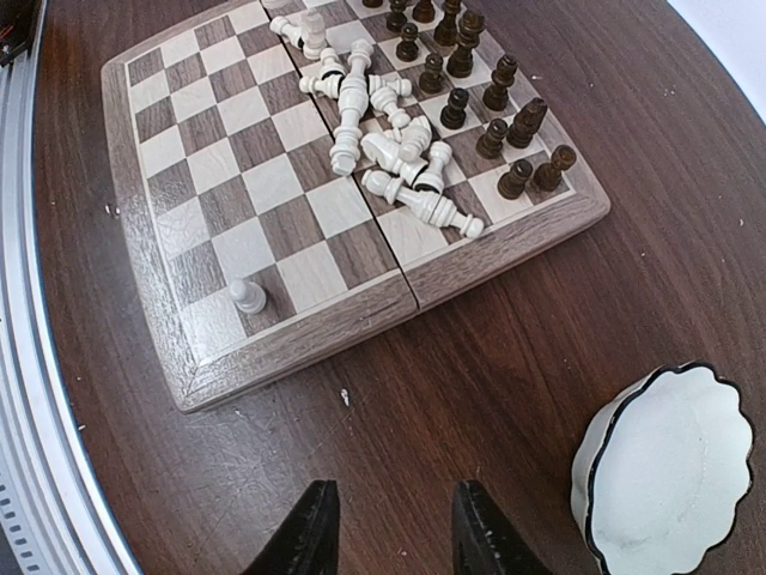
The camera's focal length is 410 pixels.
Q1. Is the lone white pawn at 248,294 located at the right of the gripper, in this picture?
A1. No

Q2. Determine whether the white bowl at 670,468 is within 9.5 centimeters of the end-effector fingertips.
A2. No

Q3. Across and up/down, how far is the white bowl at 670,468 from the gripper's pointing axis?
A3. Right 0.186 meters / down 0.108 meters

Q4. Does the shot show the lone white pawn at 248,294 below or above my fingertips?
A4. Above

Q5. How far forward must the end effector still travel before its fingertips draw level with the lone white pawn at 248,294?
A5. 0.116 meters

